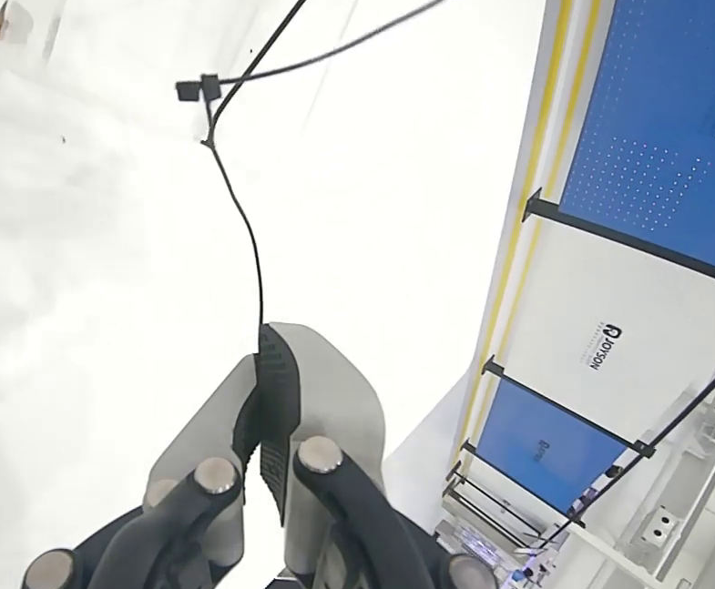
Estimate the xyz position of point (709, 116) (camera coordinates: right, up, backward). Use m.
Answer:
(1.101, 0.557, -1.523)

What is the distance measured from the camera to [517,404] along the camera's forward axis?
3676mm

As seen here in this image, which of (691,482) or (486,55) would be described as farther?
(691,482)

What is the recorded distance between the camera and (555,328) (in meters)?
2.993

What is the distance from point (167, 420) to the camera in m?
0.244

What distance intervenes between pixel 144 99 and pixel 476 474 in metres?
4.899

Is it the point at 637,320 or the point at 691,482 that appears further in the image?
the point at 691,482

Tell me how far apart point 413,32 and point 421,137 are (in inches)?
2.72

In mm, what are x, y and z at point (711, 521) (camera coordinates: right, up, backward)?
(2906, -1853, -3838)

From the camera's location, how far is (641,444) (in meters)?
3.065

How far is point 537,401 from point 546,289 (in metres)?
1.077

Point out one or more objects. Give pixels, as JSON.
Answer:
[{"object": "thin black zip tie", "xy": [239, 212]}]

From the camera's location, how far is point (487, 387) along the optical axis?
376.9 cm

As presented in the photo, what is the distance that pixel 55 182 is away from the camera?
0.476 feet

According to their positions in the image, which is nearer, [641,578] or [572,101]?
[572,101]

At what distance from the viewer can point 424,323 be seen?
474 mm

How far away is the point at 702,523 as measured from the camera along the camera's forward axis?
3864mm

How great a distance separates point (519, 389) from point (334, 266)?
3.569 m
